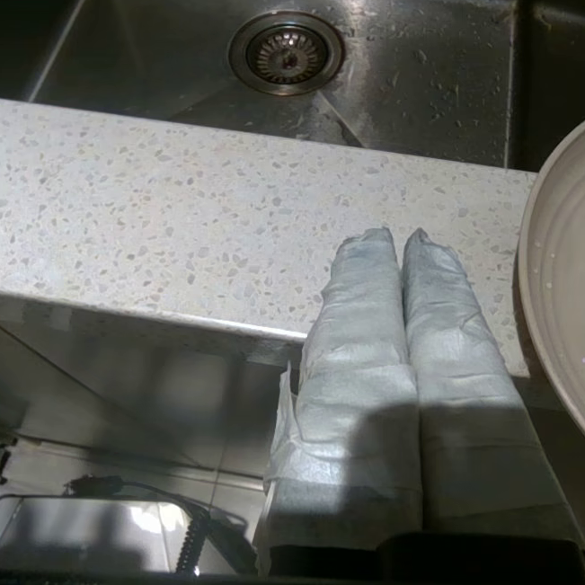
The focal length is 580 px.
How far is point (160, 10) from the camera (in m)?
0.622
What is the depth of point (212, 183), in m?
0.264
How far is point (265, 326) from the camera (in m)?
0.236
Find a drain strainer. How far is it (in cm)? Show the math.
Pixel: (287, 45)
Endpoints: (229, 53), (341, 53)
Size in the image = 341 − 229 = 112 px
True size ≈ 11.4 cm
Distance = focal length × true size ÷ size in the image = 580 × 11.4 ÷ 112 = 59.0 cm
